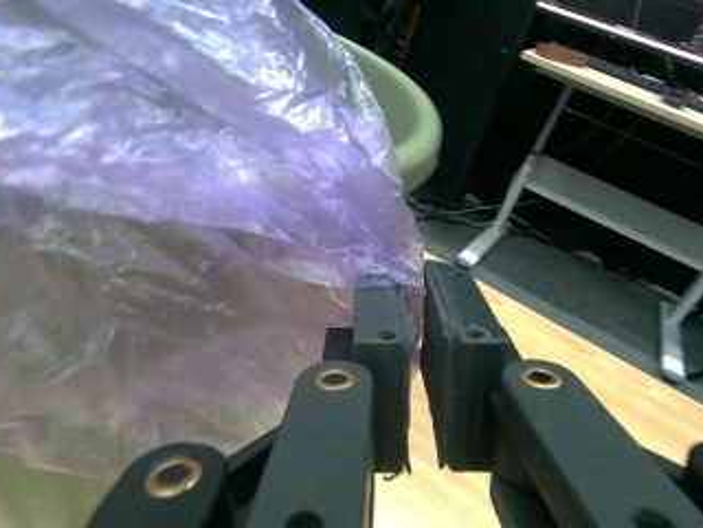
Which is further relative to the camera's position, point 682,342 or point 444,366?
point 682,342

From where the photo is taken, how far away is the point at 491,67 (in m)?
1.57

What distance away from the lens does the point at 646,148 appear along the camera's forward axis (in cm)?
172.3

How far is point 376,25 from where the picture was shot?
73.96 inches

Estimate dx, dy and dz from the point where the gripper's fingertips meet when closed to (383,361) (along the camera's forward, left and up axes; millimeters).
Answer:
(-35, 8, -7)

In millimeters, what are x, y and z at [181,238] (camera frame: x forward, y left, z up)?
(86, 30, 4)

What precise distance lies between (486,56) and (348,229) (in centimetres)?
170.3

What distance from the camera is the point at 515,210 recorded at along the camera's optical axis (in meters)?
2.07

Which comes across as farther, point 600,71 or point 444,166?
point 444,166

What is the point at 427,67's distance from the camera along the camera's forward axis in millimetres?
1882

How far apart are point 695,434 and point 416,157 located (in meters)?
0.38

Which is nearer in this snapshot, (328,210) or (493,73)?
(328,210)

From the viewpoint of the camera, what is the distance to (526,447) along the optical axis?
59 millimetres

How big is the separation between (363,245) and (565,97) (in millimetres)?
1826

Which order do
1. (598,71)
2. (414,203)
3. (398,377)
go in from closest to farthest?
1. (398,377)
2. (598,71)
3. (414,203)

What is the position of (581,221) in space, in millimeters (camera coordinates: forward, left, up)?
(1990, -976, 182)

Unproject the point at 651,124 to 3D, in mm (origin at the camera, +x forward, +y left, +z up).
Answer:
(1686, -1089, 507)

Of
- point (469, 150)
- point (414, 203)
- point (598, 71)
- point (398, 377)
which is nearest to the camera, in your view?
point (398, 377)

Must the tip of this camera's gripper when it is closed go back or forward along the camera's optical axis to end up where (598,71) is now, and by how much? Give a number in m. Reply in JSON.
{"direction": "forward", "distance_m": 1.323}

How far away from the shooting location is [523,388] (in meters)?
0.07

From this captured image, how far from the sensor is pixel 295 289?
9.5cm

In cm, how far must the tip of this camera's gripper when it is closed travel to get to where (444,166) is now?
179.5

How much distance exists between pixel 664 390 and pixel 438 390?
16.54 inches

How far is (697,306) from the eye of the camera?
185.9 cm

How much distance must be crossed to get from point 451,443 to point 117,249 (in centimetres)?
6.7

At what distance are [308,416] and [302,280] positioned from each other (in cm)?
3.7

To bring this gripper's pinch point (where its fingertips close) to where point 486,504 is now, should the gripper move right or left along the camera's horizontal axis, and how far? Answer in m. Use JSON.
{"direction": "right", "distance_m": 0.066}
